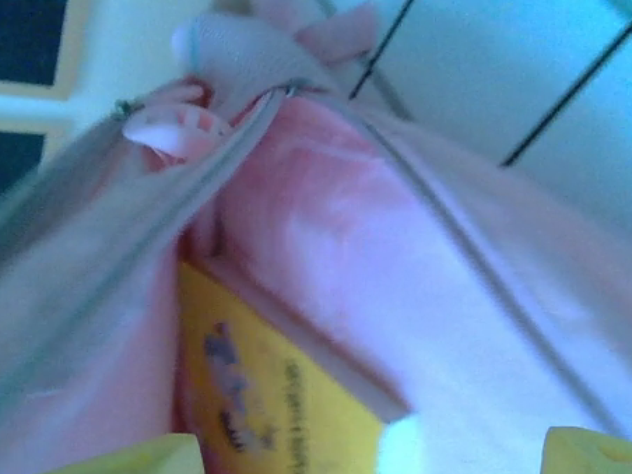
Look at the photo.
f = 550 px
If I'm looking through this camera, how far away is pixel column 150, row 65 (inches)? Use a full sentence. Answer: From the lens, pixel column 150, row 65 is about 16.0in away.
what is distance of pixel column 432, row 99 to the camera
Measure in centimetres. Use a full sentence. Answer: The camera is separated from pixel column 432, row 99 by 26.4cm.
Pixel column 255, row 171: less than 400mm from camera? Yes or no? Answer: Yes
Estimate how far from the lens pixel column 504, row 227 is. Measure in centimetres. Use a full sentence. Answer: The distance from the camera to pixel column 504, row 227 is 20.0cm.
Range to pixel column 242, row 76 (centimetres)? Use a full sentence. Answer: Measured from the camera, pixel column 242, row 76 is 29.9cm away.
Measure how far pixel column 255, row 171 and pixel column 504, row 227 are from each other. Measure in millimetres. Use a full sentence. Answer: The straight-line distance between pixel column 255, row 171 and pixel column 504, row 227 is 152mm.
